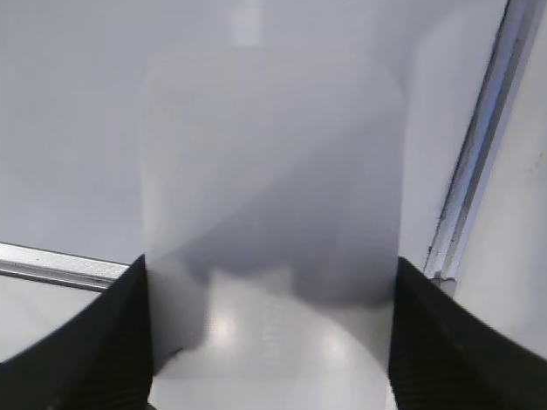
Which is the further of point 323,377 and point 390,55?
point 390,55

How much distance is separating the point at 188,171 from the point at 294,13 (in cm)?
15.7

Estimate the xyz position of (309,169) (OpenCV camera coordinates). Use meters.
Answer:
(0.008, -0.008, 0.099)

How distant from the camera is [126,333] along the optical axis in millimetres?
91

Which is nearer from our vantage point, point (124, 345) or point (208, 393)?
point (124, 345)

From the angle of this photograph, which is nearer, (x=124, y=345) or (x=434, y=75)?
(x=124, y=345)

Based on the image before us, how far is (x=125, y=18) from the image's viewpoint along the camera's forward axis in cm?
22.1

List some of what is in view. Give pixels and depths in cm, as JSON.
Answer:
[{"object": "eraser", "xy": [274, 258], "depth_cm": 10.2}]

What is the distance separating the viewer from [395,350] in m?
0.107

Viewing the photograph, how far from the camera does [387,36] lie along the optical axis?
0.219 metres

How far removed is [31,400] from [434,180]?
231 millimetres

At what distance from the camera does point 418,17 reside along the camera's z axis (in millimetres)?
214

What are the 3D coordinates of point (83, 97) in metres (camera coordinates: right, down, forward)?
(-0.103, -0.058, 0.231)

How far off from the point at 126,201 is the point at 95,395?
0.187 m

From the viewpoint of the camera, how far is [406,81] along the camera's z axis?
0.227 m

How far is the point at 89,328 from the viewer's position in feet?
0.269

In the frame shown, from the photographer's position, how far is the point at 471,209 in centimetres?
26.0

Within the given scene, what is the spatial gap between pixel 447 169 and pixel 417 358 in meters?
0.178
